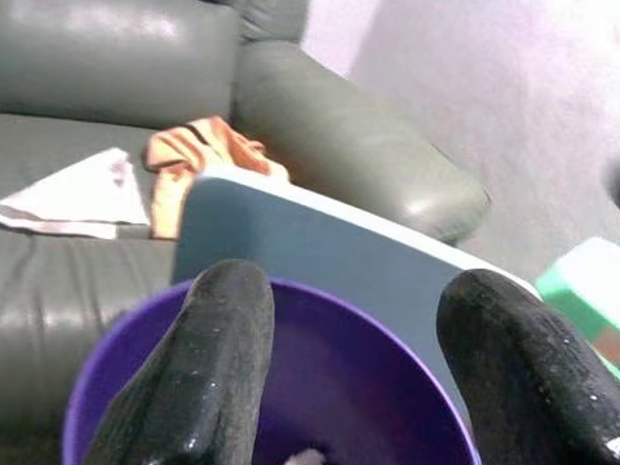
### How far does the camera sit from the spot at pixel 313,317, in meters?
About 0.457 m from the camera.

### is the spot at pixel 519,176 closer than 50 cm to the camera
no

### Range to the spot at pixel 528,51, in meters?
1.085 m.

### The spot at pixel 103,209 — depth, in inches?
Around 27.3 in.

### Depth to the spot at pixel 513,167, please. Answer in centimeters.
I'd estimate 110.8 cm.

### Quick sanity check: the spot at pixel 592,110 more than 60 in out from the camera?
no

